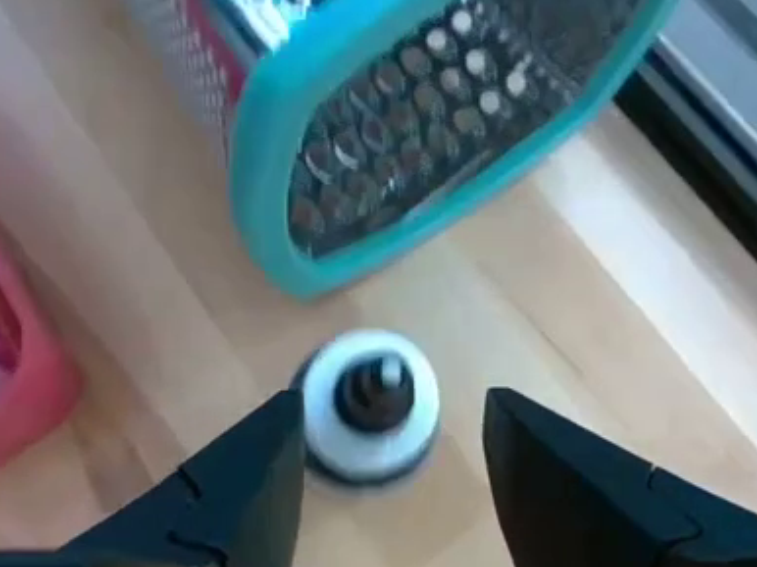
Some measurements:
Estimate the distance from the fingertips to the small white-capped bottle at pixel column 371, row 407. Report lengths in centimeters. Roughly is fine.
1 cm

